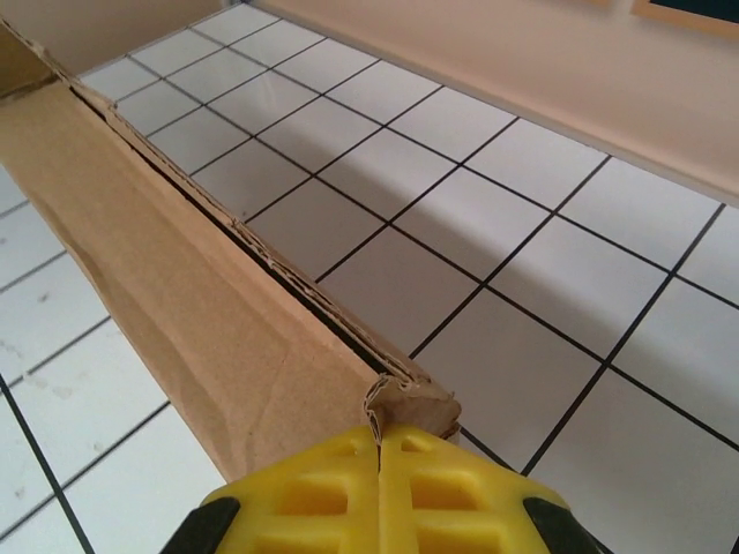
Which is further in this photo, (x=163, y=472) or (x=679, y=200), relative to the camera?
(x=679, y=200)

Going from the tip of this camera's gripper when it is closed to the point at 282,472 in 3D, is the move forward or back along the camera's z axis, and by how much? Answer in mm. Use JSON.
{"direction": "back", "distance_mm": 22}

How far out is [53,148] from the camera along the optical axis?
0.22 meters

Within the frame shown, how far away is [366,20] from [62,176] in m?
0.50

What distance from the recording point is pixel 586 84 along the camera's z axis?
43.7 centimetres

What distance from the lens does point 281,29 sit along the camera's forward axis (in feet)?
2.09

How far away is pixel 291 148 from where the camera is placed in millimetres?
471

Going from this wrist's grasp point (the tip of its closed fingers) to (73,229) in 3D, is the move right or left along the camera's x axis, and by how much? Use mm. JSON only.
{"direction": "left", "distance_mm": 127}

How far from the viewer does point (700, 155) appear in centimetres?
39.9

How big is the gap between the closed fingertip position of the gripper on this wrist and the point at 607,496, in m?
0.23

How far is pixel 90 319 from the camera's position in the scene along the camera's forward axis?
359mm

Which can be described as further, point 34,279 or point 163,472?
point 34,279

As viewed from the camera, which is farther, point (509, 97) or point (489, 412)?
point (509, 97)

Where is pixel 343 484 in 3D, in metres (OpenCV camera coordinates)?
(-0.004, 0.031, 0.069)

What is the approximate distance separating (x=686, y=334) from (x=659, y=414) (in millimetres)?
67

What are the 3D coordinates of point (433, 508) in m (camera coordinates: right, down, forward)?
(0.010, 0.036, 0.072)

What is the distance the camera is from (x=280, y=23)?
650 millimetres

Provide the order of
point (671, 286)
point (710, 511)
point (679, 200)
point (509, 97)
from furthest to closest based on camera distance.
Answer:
1. point (509, 97)
2. point (679, 200)
3. point (671, 286)
4. point (710, 511)

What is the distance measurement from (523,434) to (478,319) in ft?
0.28

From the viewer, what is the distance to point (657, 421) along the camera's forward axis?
277 mm

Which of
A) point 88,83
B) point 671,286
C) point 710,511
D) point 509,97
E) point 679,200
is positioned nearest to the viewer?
point 710,511

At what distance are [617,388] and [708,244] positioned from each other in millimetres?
157

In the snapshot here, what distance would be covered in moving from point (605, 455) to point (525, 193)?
226 millimetres

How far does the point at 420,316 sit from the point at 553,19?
317 millimetres

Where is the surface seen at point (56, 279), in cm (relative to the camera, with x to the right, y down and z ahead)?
(-26.8, -0.2, 38.7)

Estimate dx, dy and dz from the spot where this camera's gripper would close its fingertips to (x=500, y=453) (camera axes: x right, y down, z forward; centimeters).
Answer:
(7.7, 6.9, 18.1)

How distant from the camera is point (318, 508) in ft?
0.23
